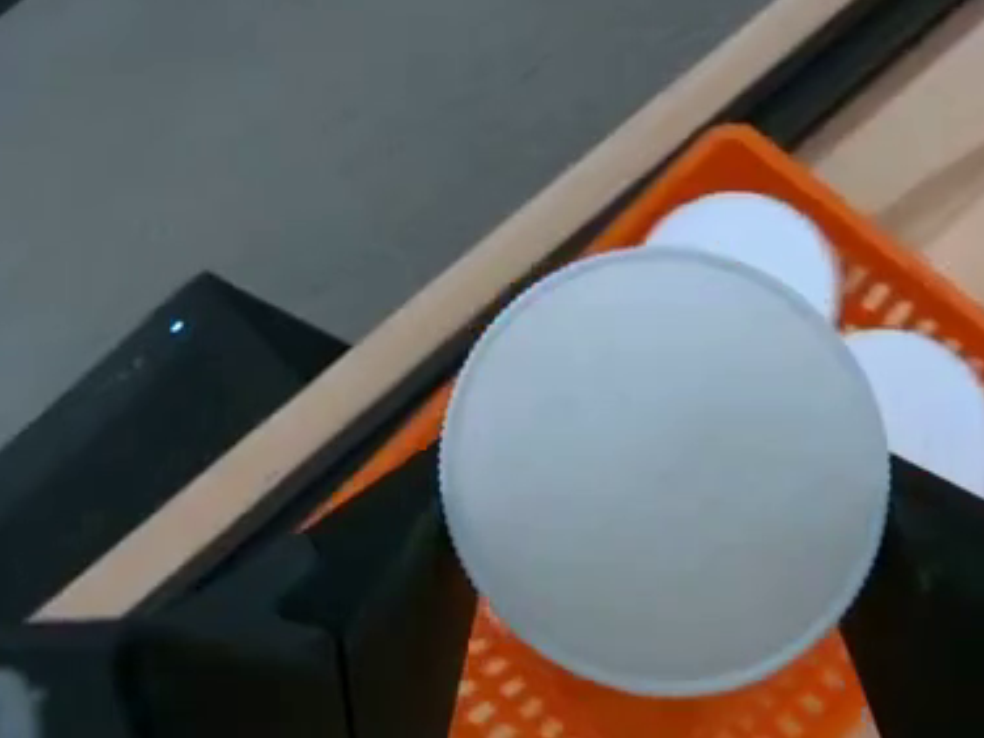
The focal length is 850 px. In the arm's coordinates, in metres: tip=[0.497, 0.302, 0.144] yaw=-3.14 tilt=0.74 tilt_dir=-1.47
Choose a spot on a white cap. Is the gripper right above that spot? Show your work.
White cap: pixel (668, 472)
Where the gripper would land: (657, 470)
Offset right in the picture ≈ 0.001 m
Offset up in the picture ≈ -0.006 m
Picture right, in the arm's axes = (cos(yaw), sin(yaw)) = (cos(-3.14), sin(-3.14)) = (-1.000, -0.002)
Picture up, in the arm's axes = (-sin(yaw), cos(yaw)) = (0.002, -1.000)
Move = offset right × picture right + offset up × picture up = 0.001 × (-1.000, -0.002) + (-0.006) × (0.002, -1.000) = (-0.001, 0.006) m
New position = tip + move = (0.497, 0.302) + (-0.001, 0.006) = (0.496, 0.308) m
Length of the move = √((-0.001)² + 0.006²) = 0.006 m
Lined up (within 0.02 m)? 0.006 < 0.02, so yes
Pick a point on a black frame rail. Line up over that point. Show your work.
Black frame rail: pixel (786, 79)
Where the gripper would land: (657, 470)
Offset right in the picture ≈ 0.042 m
Offset up in the picture ≈ 0.142 m
Picture right, in the arm's axes = (cos(yaw), sin(yaw)) = (cos(-3.14), sin(-3.14)) = (-1.000, -0.002)
Picture up, in the arm's axes = (-sin(yaw), cos(yaw)) = (0.002, -1.000)
Move = offset right × picture right + offset up × picture up = 0.042 × (-1.000, -0.002) + 0.142 × (0.002, -1.000) = (-0.042, -0.142) m
New position = tip + move = (0.497, 0.302) + (-0.042, -0.142) = (0.455, 0.160) m
Length of the move = √((-0.042)² + (-0.142)²) = 0.148 m
Lined up before the move (within 0.02 m)? 0.148 ≥ 0.02, so no
